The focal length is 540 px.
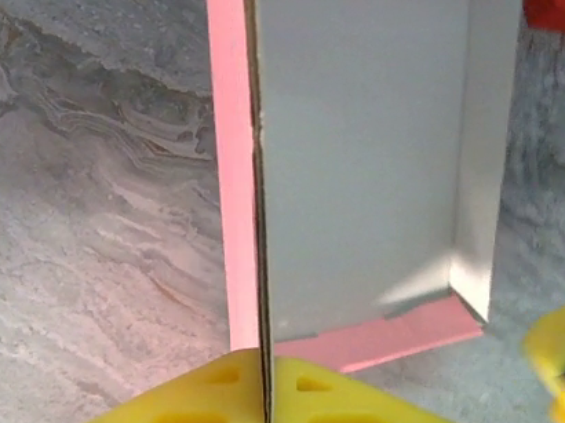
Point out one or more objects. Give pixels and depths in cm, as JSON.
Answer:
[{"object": "paper box", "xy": [363, 99], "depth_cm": 25.2}]

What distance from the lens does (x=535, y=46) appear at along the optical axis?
446mm

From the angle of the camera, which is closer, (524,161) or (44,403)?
(44,403)

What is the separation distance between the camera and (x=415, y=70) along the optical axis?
25.6 cm

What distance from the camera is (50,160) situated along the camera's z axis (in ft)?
0.907

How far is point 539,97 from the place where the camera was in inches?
16.77

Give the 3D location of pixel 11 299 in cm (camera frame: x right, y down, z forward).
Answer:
(-12.7, 4.1, 25.0)

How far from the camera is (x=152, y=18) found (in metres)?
0.326

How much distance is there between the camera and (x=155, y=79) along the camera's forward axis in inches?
12.35

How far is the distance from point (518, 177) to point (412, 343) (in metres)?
0.175

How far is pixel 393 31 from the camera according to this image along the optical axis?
0.810 feet

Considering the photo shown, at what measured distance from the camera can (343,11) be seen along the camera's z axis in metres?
0.237

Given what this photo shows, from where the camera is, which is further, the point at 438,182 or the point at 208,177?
the point at 208,177

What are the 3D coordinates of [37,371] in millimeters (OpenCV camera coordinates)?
(-112, 73, 245)

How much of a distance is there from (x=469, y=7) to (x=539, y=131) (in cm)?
19.2

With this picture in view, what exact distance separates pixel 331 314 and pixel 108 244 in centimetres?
12.0

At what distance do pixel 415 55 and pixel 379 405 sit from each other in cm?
21.2

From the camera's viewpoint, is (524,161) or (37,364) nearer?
(37,364)
